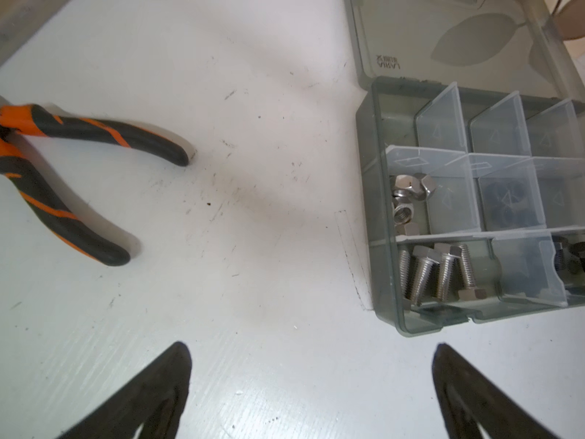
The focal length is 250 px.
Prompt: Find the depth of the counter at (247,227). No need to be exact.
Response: Around 21 centimeters.

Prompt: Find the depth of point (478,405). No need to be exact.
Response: Around 7 centimeters.

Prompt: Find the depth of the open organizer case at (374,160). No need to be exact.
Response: Around 21 centimeters.

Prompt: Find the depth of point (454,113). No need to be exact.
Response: Around 20 centimeters.

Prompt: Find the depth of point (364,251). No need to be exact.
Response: Around 22 centimeters.

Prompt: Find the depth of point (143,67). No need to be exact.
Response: Around 22 centimeters.

